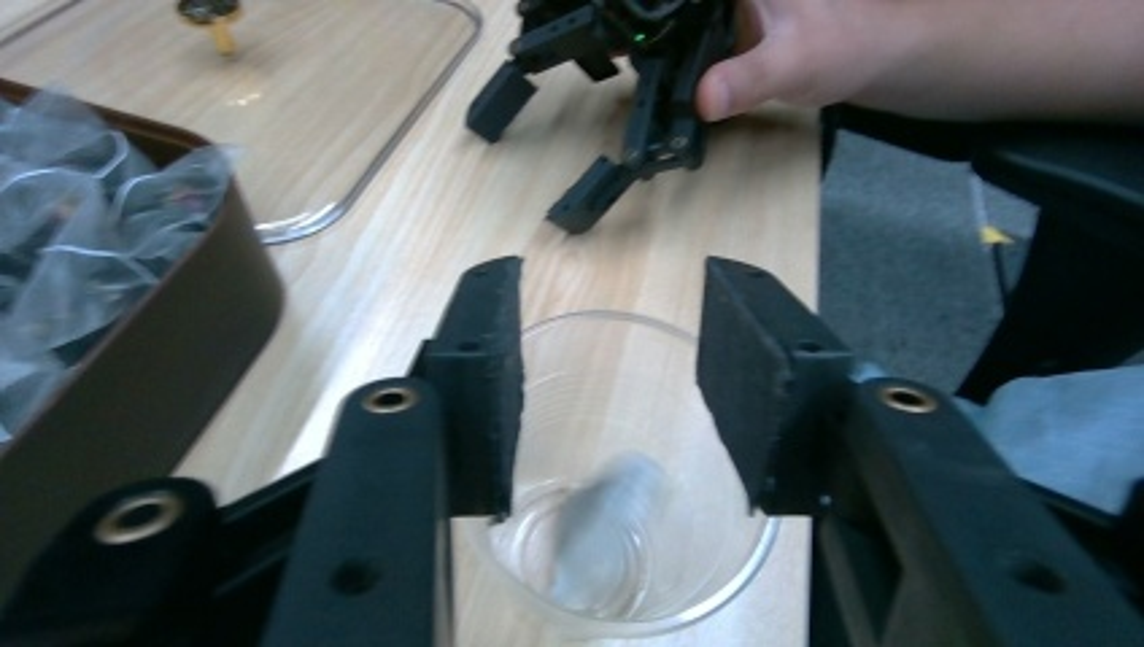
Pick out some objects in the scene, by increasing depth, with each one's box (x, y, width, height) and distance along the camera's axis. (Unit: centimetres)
1. brown box: [0, 108, 283, 496]; 17.6 cm
2. clear plastic bag: [548, 453, 121, 164]; 20.5 cm
3. clear plastic cup: [461, 310, 316, 329]; 20.7 cm
4. black chair: [823, 105, 321, 297]; 32.4 cm
5. clear plastic tray: [0, 0, 478, 243]; 33.4 cm

